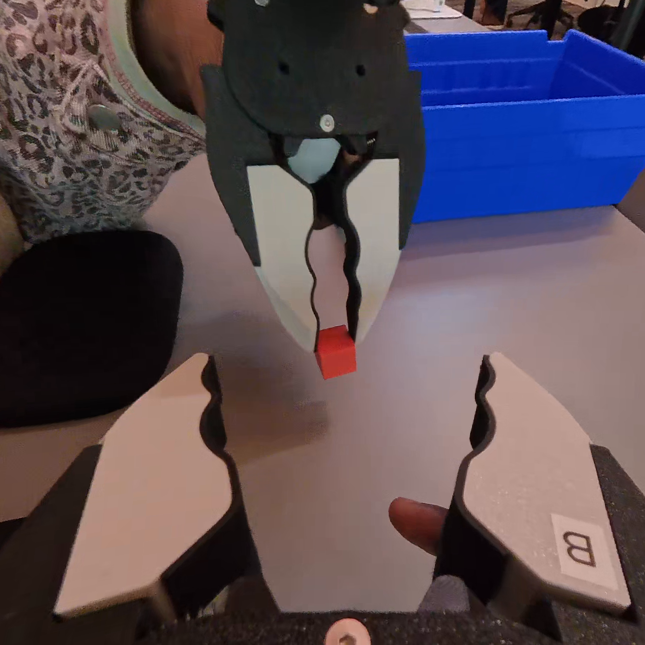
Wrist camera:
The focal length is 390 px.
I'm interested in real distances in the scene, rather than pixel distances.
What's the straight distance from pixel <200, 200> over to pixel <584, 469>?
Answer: 0.433 m
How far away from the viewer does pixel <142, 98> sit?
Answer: 0.227 m
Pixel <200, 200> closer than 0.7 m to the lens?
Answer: yes
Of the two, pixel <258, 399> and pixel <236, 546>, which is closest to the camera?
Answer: pixel <236, 546>
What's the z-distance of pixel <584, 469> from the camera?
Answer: 0.073 m
